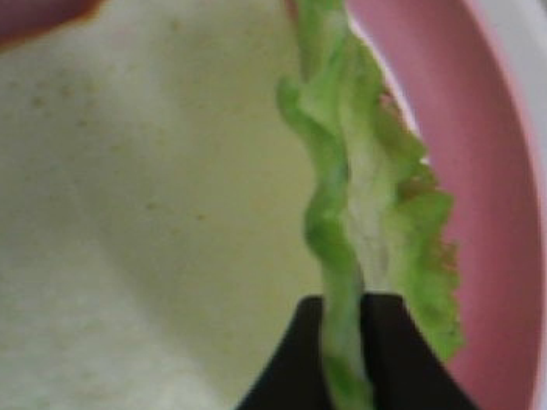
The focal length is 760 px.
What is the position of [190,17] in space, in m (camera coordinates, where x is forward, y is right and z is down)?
(0.148, -0.016, -0.036)

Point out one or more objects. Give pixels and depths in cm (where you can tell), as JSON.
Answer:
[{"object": "bread", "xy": [39, 261], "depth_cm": 13.8}, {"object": "lettuce", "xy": [356, 201]}]

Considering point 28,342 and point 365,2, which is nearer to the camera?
point 28,342

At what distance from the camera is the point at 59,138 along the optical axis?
0.451 ft

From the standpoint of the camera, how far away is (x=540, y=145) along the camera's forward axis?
22.6 cm

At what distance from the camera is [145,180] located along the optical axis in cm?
14.4

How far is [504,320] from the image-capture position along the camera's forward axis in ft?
0.634

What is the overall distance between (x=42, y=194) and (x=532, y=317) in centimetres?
12.0

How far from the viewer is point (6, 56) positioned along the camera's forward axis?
0.135 metres

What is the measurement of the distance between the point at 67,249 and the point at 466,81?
3.89 inches

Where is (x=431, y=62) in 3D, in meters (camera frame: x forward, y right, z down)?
(0.181, 0.038, -0.034)

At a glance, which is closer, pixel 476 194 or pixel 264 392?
pixel 264 392

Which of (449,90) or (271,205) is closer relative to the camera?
(271,205)

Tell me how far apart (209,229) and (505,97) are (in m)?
0.078

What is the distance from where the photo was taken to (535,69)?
223mm

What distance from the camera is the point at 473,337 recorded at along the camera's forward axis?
19.8cm

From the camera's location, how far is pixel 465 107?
0.184 meters

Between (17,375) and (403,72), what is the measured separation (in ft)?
0.349
